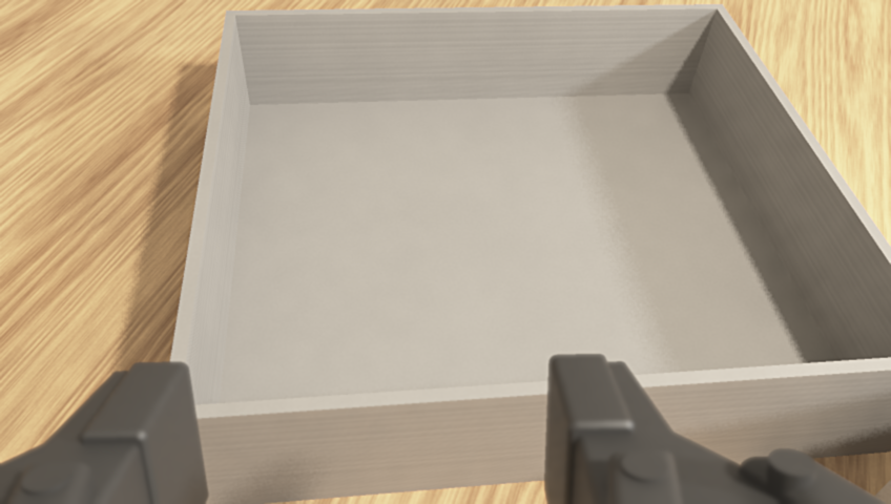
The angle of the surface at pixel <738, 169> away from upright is 1°.
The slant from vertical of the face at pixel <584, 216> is 90°.
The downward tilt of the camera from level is 47°.
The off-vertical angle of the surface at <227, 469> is 0°.
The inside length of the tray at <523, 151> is 7.0 inches.
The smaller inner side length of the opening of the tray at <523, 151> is 6.3 inches.
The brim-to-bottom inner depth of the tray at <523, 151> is 1.5 inches.
